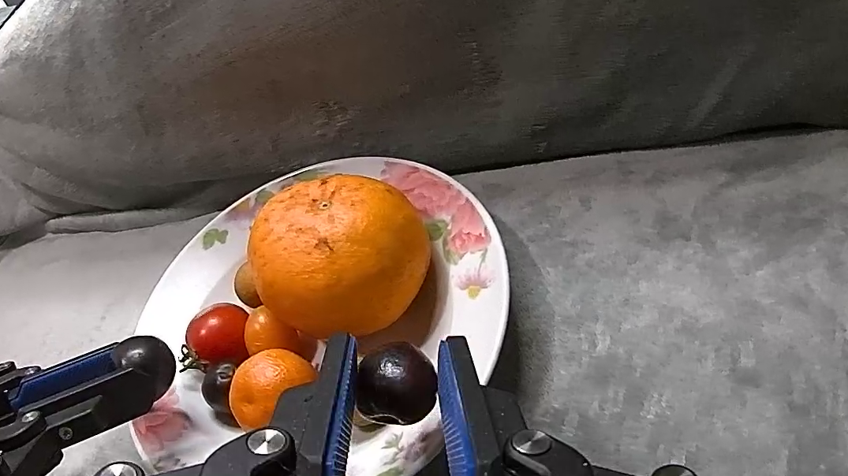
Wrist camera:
(1) Would lifting the big grey-covered cushion located at (x=735, y=310) straight up in the picture leave it on the left side of the image?
Solution: No.
(2) If the camera pans left, will the red tomato located at (x=214, y=335) drift toward the middle of the frame?
Solution: Yes.
